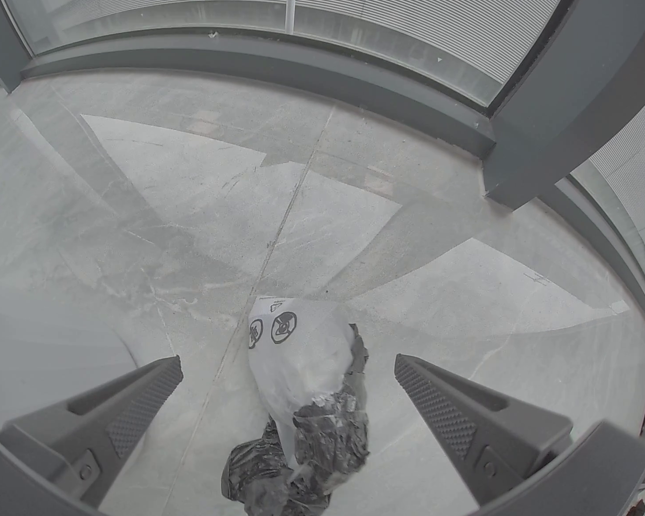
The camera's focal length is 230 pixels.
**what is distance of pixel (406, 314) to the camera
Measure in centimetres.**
23.2cm

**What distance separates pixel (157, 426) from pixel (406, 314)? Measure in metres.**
0.269m

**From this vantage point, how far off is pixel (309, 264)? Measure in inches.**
9.0in

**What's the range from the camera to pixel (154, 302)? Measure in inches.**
7.2in

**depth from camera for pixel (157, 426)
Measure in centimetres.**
15.0cm

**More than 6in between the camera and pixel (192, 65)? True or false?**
true

